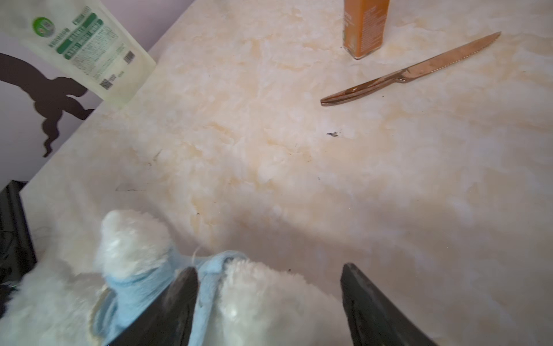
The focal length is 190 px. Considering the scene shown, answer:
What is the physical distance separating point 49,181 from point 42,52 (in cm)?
24.4

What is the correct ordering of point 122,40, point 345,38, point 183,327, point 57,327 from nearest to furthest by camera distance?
1. point 183,327
2. point 57,327
3. point 345,38
4. point 122,40

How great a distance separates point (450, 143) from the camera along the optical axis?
0.20 metres

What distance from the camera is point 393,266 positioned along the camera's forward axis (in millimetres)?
178

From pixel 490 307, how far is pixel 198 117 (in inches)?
15.70

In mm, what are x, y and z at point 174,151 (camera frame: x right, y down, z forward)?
(-158, -20, 328)

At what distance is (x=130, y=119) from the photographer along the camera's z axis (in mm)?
408

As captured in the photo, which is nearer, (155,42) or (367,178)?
(367,178)

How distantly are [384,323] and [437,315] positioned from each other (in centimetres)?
15.5

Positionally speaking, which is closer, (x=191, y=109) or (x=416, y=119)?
(x=416, y=119)

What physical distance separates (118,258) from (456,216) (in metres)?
0.27

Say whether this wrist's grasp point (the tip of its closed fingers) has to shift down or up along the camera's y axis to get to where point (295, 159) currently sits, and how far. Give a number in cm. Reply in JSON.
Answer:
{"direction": "up", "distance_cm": 5.7}

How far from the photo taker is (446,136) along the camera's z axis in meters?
0.21

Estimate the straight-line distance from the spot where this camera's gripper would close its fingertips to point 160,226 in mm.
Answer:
94

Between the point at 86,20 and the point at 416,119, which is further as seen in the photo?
the point at 86,20

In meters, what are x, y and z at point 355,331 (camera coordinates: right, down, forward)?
(0.037, 0.066, 0.081)

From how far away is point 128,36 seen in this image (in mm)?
402

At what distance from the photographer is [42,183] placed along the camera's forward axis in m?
0.42

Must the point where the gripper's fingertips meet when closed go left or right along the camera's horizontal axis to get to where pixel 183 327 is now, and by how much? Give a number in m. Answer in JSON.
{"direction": "left", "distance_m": 0.034}

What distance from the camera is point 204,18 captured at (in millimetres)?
482

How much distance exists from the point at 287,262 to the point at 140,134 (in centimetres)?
35.3

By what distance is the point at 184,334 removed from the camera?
0.08m

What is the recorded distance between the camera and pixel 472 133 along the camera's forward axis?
200 mm

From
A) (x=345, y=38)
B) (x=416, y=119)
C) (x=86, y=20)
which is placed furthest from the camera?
(x=86, y=20)

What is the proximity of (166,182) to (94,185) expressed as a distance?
0.17m

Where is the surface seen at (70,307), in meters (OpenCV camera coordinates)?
(-0.161, 0.110, 0.158)

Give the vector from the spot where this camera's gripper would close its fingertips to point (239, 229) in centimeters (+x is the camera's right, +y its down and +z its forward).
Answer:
(-3.5, 2.4, 14.4)
